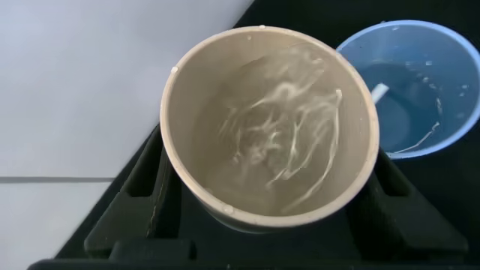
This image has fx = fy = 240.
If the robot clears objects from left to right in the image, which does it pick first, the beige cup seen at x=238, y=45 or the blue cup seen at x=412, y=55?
The beige cup
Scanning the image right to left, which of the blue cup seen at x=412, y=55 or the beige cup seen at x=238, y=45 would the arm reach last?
The beige cup
